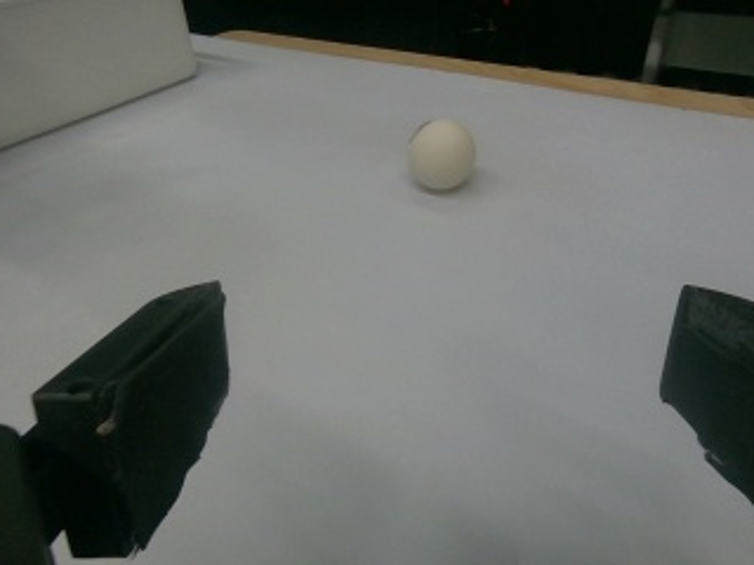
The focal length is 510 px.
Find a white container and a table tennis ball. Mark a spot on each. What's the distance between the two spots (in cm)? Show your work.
White container: pixel (10, 64), depth: about 36.9 cm
Table tennis ball: pixel (444, 149), depth: about 28.0 cm
Offset across the image: about 31.7 cm
Depth offset = 36.9 - 28.0 = 8.9 cm
Straight-line distance = sqrt(offset across the image^2 + depth offset^2) = sqrt(31.7^2 + 8.9^2) = 32.9 cm
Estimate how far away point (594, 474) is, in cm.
16.3
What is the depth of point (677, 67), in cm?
149.3
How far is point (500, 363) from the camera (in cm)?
20.0
